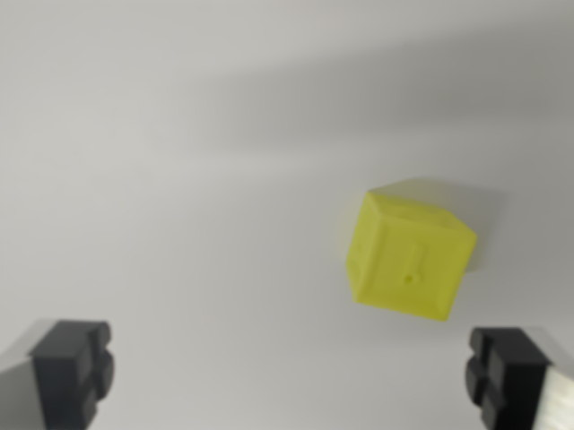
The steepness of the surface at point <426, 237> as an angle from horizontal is 3°.
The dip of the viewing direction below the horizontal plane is 73°.
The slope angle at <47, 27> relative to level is 0°.
